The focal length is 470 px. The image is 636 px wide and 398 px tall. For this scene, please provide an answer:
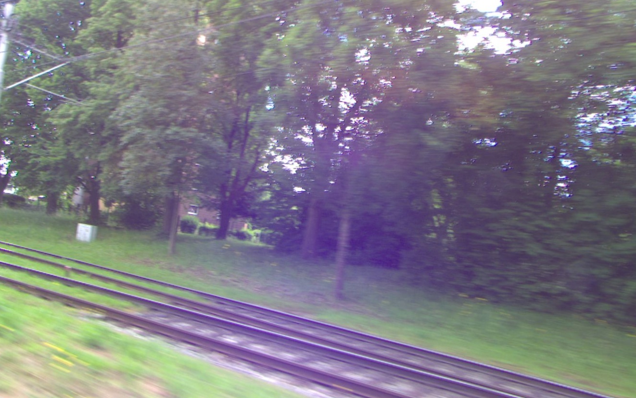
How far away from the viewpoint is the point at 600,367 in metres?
10.3

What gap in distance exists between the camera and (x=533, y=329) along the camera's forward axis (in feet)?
40.9

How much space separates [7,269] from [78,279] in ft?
6.24

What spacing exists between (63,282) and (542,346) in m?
11.7

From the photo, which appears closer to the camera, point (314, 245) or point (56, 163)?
point (314, 245)

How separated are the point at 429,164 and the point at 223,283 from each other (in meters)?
7.62

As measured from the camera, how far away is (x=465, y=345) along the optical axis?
10437 mm

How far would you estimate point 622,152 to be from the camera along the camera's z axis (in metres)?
14.4

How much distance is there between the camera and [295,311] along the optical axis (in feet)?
42.7

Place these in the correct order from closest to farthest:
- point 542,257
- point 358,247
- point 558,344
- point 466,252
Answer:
point 558,344 → point 542,257 → point 466,252 → point 358,247

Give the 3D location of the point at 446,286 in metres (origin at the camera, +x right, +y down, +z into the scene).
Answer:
(4.42, 2.93, 16.43)

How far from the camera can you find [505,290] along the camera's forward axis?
15224 mm

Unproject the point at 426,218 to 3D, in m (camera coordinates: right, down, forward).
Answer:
(4.05, 0.75, 18.03)

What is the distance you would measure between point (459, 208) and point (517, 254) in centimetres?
266

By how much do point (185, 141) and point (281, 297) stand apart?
6661 mm

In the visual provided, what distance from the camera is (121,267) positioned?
16.6 m

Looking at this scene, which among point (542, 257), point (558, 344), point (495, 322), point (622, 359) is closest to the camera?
point (622, 359)

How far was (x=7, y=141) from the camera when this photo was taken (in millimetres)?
27225

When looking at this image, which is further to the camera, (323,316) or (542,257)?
(542,257)

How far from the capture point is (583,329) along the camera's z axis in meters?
13.3

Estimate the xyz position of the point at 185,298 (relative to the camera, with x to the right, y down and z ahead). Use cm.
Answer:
(-339, 243, 1191)

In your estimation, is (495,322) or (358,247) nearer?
(495,322)

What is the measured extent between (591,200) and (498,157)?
117 inches
